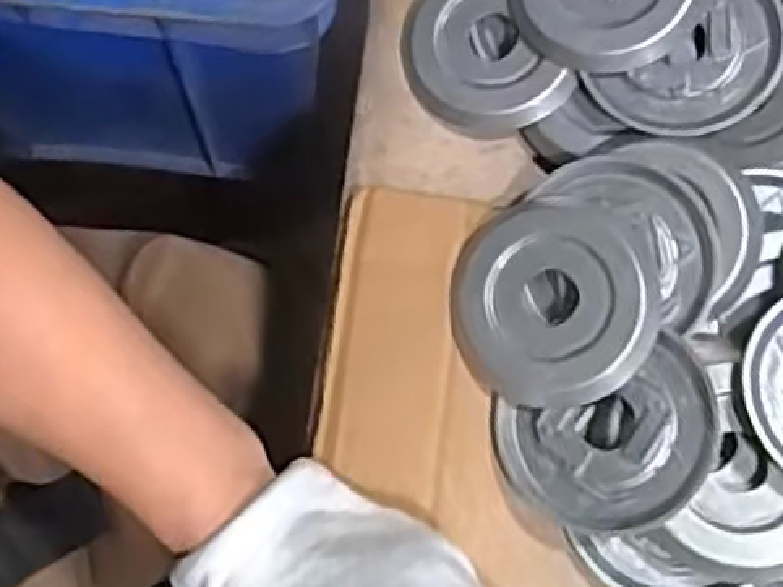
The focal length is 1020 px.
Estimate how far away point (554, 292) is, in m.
0.409
